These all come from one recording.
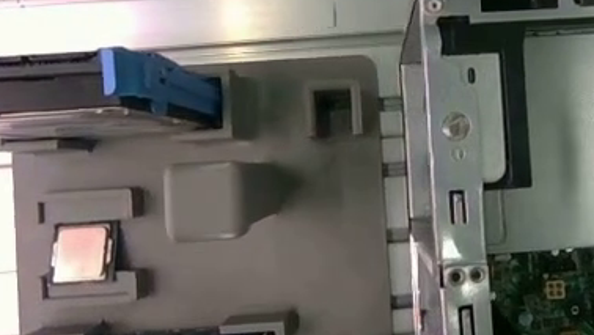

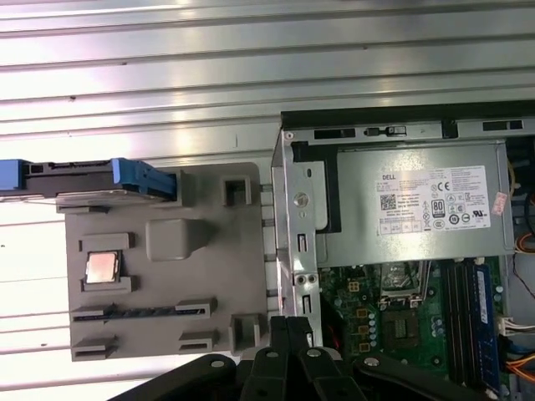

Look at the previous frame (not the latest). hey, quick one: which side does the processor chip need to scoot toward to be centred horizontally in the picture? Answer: right
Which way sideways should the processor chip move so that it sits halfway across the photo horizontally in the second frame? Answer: right
